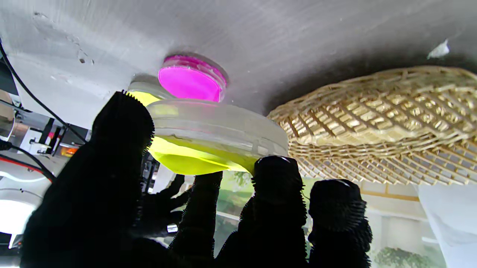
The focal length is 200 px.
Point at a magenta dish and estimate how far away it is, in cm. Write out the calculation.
Position in the image: (191, 79)
Edges: (158, 73), (225, 82)
Size in the image = √((225 - 158)² + (82 - 73)²) = 68 px
True size ≈ 8.7 cm
Distance from the camera = focal length × true size / size in the image = 200 × 8.7 / 68 = 25.6 cm
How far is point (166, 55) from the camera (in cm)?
25.1
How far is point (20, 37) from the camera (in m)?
0.276
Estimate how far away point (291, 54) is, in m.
0.204
